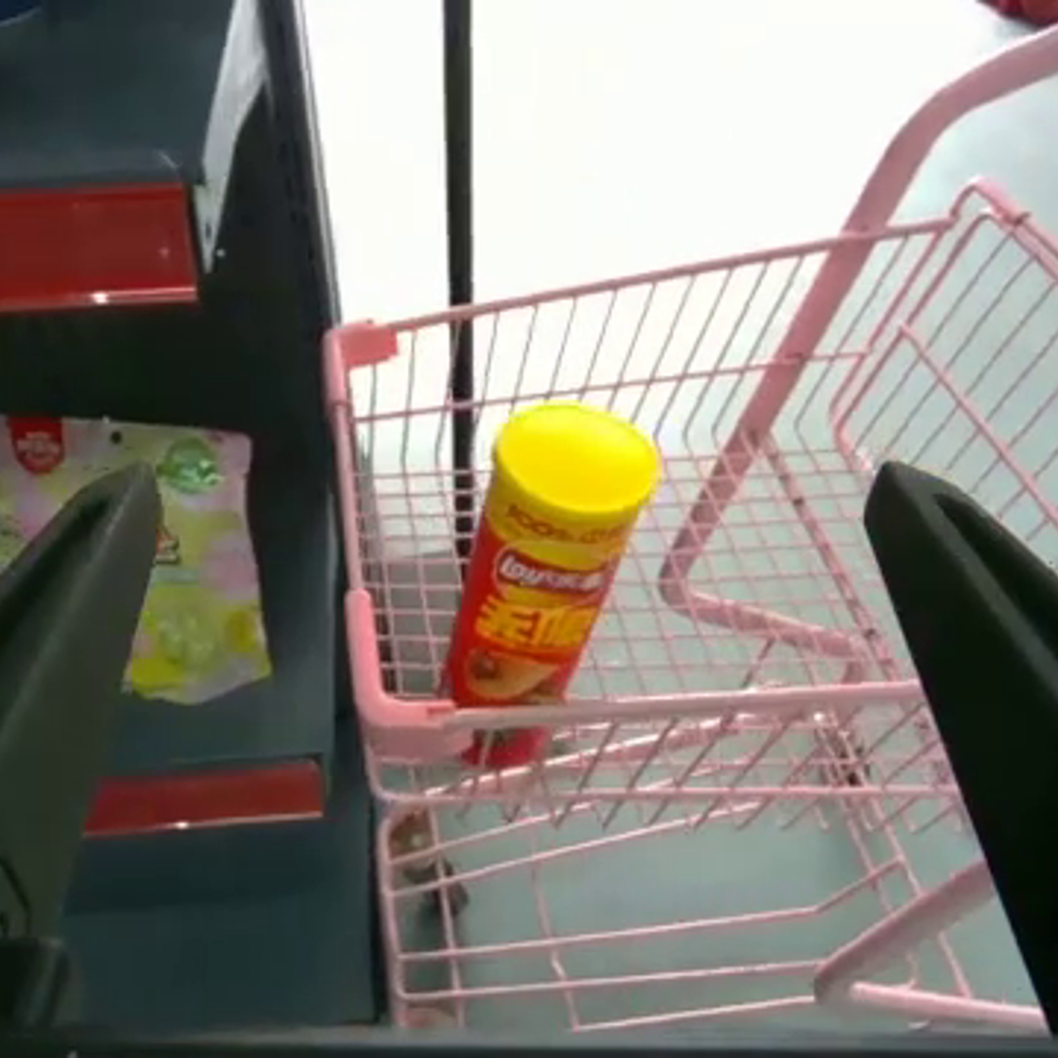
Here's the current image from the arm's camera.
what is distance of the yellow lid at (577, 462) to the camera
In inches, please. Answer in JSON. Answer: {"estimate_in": 15.7}
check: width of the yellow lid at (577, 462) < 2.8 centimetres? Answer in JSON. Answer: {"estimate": false}
